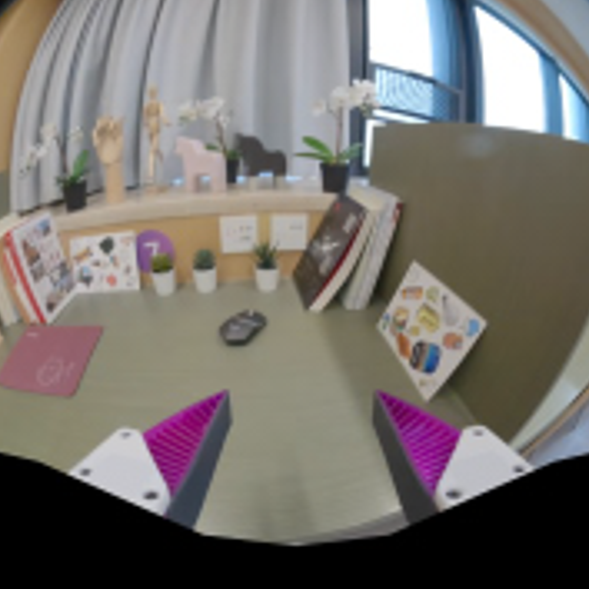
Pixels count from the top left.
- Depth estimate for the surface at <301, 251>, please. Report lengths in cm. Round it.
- 73 centimetres
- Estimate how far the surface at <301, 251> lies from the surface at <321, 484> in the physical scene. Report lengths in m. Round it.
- 0.55 metres
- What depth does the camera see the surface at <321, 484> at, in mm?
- 287 millimetres
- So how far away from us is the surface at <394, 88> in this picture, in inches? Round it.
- 40 inches
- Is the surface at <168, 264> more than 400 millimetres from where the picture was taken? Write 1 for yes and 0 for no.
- 1
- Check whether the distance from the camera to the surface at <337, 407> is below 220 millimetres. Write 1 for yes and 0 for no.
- 0
